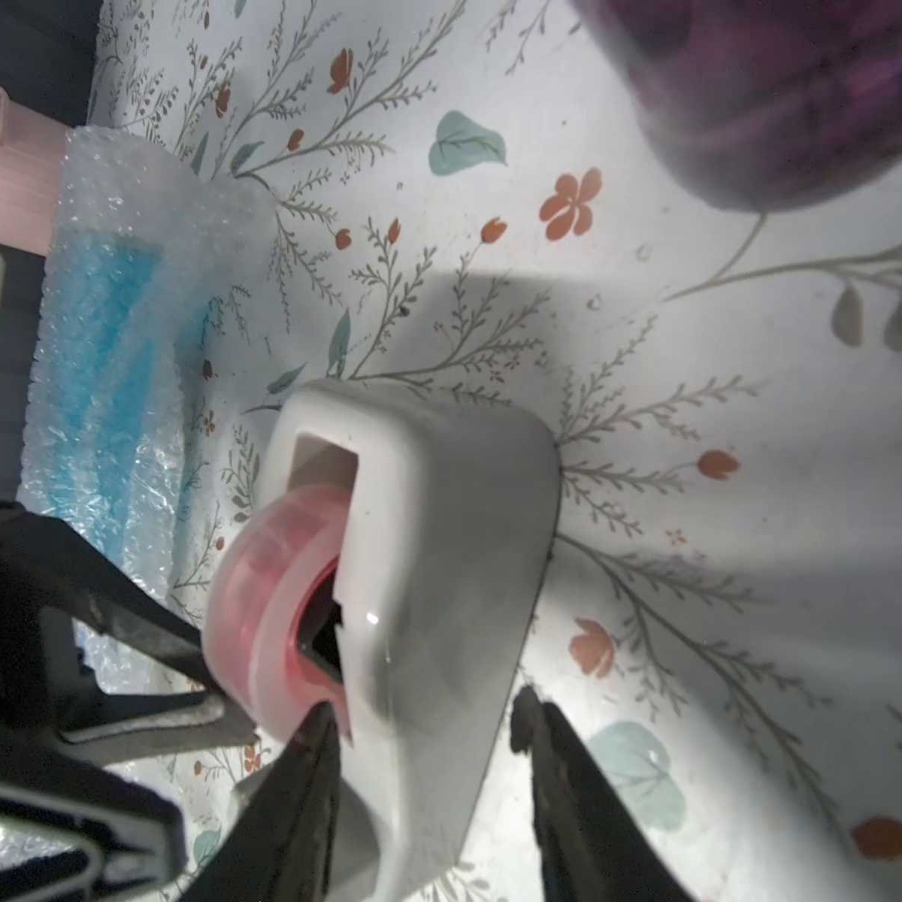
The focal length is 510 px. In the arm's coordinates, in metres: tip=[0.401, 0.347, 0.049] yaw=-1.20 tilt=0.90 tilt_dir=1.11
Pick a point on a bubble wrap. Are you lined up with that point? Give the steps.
Bubble wrap: pixel (163, 236)
Going straight down, the gripper lands at: (544, 686)
Offset right in the image ≈ -0.164 m
Offset up in the image ≈ 0.154 m
Image right, in the arm's axes = (cos(yaw), sin(yaw)) = (cos(-1.20), sin(-1.20)) = (0.362, -0.932)
Image up, in the arm's axes = (-sin(yaw), cos(yaw)) = (0.932, 0.362)
Move = offset right · image right + offset up · image up = -0.164 · (0.362, -0.932) + 0.154 · (0.932, 0.362) = (0.084, 0.209) m
Target = tip + move = (0.401, 0.347) + (0.084, 0.209) = (0.485, 0.556) m
Distance to move = √(0.084² + 0.209²) = 0.225 m
Lined up (within 0.02 m)? 0.225 ≥ 0.02, so no
